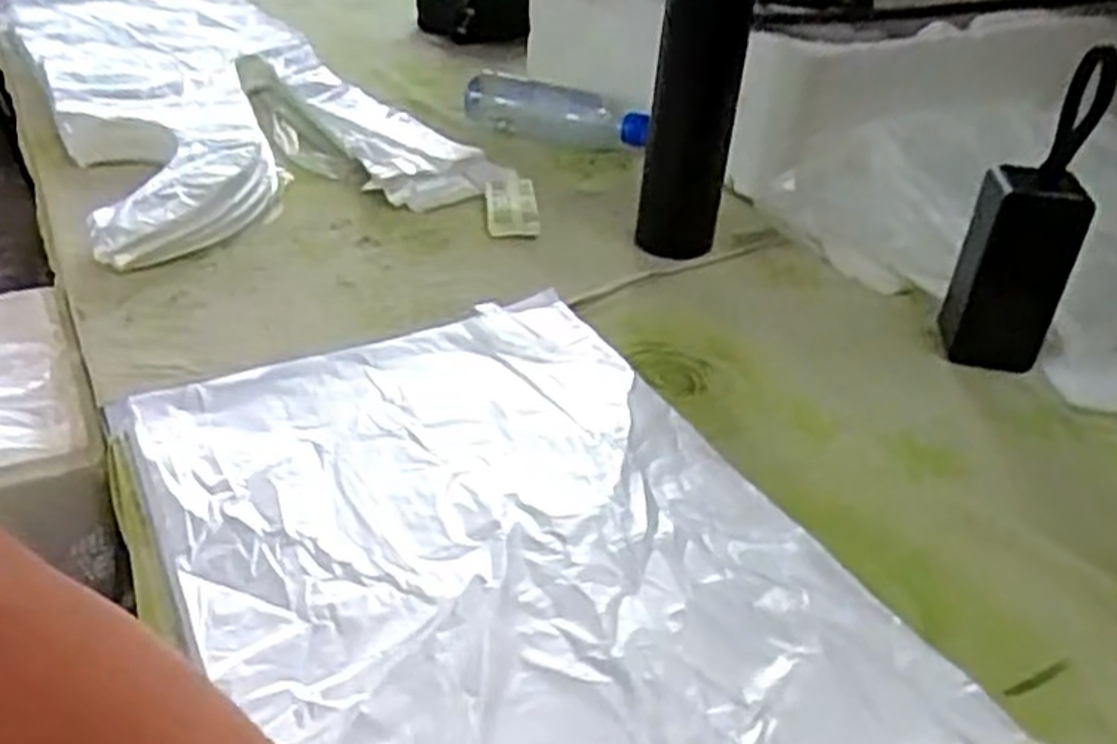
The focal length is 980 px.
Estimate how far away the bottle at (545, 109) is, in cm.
103.1
